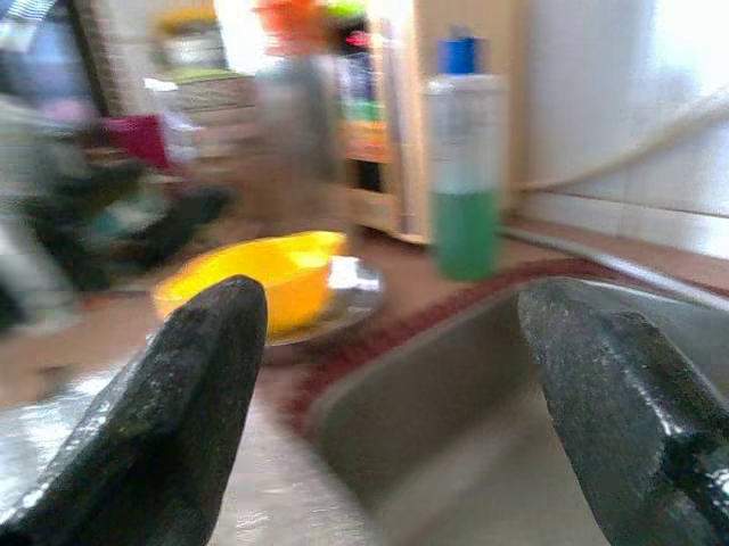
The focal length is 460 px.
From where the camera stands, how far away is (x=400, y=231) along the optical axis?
1.502ft

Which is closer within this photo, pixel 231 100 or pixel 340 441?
pixel 340 441

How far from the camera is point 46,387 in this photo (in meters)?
0.327

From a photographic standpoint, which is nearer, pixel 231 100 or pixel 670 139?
pixel 670 139

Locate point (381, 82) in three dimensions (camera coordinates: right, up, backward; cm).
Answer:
(1.4, 16.7, -41.0)

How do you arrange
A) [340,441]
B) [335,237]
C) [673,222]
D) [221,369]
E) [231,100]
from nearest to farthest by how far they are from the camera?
[221,369] < [340,441] < [335,237] < [673,222] < [231,100]

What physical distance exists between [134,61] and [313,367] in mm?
789

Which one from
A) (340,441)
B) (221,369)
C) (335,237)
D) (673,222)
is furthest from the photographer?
(673,222)

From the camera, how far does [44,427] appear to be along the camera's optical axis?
0.265 metres

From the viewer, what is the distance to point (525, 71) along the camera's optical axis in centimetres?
48.5

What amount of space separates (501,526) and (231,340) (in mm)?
362

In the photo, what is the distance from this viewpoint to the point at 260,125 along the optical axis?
1.593 ft

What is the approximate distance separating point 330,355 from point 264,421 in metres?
0.084

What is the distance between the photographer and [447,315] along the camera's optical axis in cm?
36.9

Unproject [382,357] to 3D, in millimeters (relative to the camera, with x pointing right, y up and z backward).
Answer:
(12, -66, -330)

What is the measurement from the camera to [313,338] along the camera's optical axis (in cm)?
30.3

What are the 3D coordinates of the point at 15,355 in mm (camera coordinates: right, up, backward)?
(-288, -73, -371)

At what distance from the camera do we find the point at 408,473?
0.366 meters

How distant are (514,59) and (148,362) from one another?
0.489 meters

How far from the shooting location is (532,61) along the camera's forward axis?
1.570ft

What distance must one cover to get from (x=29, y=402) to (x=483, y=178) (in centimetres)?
37.3

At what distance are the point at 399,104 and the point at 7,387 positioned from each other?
381 mm

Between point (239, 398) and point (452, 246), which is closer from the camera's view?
point (239, 398)
